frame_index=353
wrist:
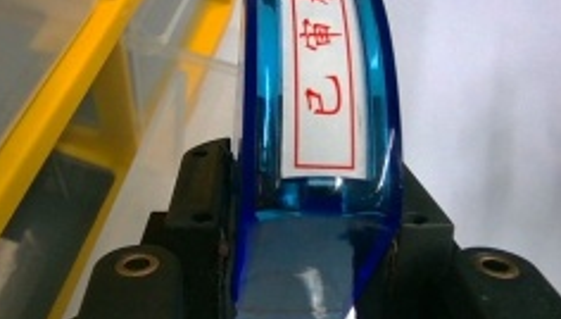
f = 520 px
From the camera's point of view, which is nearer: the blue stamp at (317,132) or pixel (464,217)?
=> the blue stamp at (317,132)
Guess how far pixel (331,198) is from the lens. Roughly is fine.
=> 7cm
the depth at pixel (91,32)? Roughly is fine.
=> 16cm
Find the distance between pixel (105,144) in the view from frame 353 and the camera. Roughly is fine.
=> 24cm
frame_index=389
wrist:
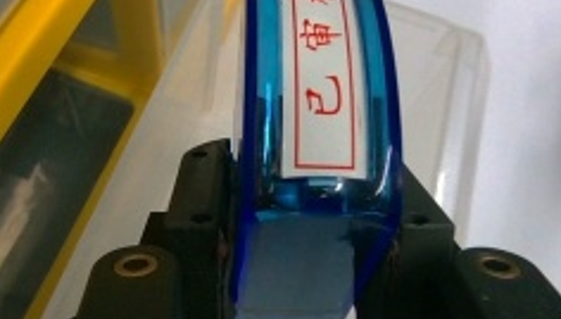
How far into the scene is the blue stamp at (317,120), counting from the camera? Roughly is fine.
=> 7cm
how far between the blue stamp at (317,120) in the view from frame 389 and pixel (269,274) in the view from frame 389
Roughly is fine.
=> 3cm
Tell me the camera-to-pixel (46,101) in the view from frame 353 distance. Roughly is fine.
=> 14cm
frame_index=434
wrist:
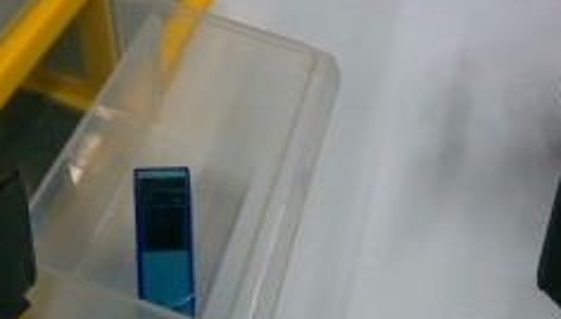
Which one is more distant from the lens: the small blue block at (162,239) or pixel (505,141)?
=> pixel (505,141)
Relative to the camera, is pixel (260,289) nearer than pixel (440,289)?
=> yes
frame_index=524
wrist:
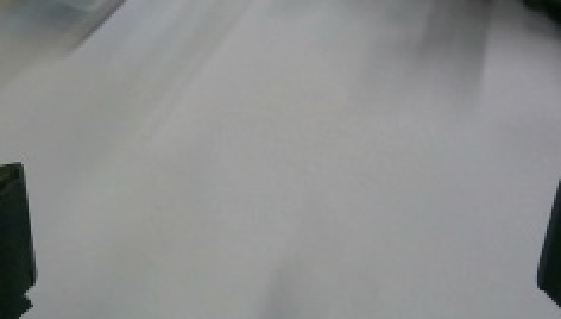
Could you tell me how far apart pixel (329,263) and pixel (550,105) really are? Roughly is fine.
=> 19cm
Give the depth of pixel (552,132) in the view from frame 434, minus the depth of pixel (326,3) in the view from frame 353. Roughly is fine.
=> 27cm
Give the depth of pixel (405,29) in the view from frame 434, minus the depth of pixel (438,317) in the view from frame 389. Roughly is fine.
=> 30cm
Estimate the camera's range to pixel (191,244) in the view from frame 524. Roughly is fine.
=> 21cm
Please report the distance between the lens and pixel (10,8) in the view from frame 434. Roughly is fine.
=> 16cm
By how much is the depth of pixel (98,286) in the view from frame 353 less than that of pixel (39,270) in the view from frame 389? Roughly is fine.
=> 12cm
